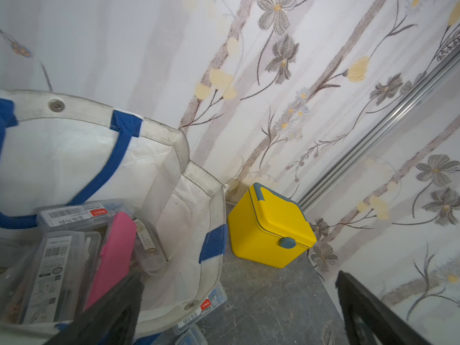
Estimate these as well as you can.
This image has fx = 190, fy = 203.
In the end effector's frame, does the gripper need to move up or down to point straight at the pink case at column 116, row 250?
Down
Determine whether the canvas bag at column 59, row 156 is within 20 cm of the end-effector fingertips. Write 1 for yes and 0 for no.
0
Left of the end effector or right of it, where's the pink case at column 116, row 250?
Left
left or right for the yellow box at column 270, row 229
Right
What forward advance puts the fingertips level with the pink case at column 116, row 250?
Around 139 mm
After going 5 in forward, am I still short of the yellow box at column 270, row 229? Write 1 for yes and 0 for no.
1
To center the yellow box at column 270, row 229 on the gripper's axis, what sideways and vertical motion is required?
Right by 76 mm, down by 244 mm
